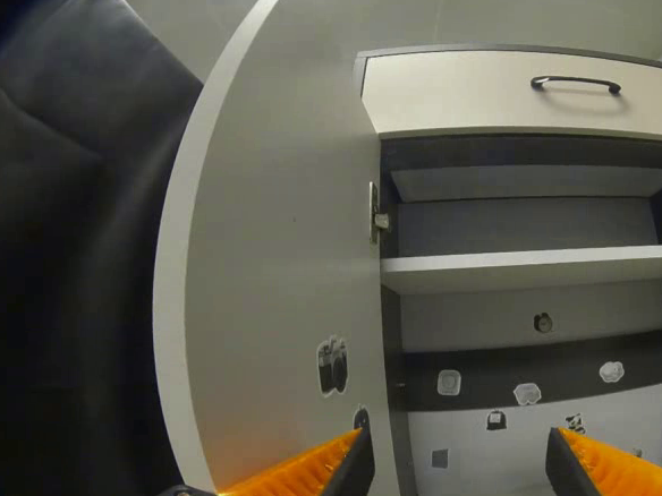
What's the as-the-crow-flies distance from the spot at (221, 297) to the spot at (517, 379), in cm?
Approximately 54 centimetres.
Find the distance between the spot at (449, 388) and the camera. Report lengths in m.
Approximately 0.52 metres.
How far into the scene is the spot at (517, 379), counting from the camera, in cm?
Approximately 49 centimetres.
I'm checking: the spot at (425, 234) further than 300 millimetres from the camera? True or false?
True.
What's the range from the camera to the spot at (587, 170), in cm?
Approximately 40 centimetres.
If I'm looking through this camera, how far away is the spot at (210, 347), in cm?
Approximately 12 centimetres.
